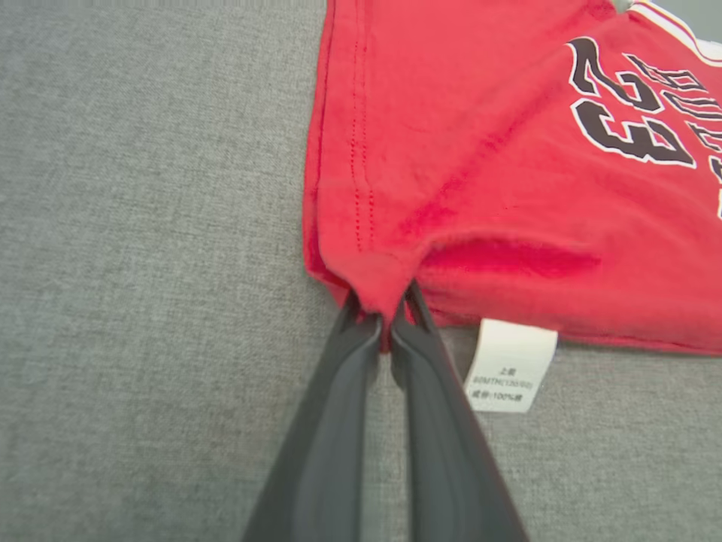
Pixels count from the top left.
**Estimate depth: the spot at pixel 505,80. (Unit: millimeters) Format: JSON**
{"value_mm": 185}

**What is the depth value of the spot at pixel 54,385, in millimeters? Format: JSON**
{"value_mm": 92}

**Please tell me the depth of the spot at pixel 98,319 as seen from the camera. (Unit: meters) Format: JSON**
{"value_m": 0.099}

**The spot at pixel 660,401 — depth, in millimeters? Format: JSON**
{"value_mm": 131}

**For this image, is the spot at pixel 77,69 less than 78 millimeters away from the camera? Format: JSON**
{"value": false}

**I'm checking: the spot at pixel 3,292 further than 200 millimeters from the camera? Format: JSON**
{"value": false}

